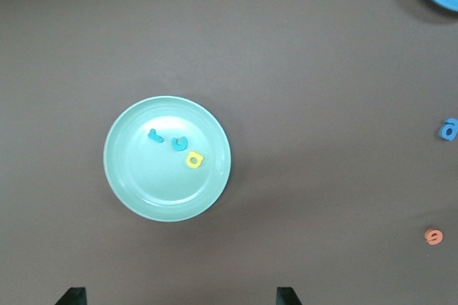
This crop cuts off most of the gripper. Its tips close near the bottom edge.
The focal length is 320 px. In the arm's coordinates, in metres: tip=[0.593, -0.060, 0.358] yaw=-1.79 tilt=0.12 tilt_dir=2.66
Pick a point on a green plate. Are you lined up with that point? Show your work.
Green plate: at (164, 181)
Spot straight below the gripper: (203, 166)
Offset right in the picture ≈ -0.064 m
Offset up in the picture ≈ -0.024 m
Picture right, in the arm's axes = (cos(yaw), sin(yaw)) = (cos(-1.79), sin(-1.79)) = (-0.217, -0.976)
Picture up, in the arm's axes = (-sin(yaw), cos(yaw)) = (0.976, -0.217)
Move = offset right · picture right + offset up · picture up = -0.064 · (-0.217, -0.976) + (-0.024) · (0.976, -0.217) = (-0.010, 0.068) m
Goal = tip + move = (0.593, -0.060) + (-0.010, 0.068) = (0.583, 0.008) m
Distance to move = √((-0.010)² + 0.068²) = 0.069 m
Lined up (within 0.02 m)? 0.069 ≥ 0.02, so no
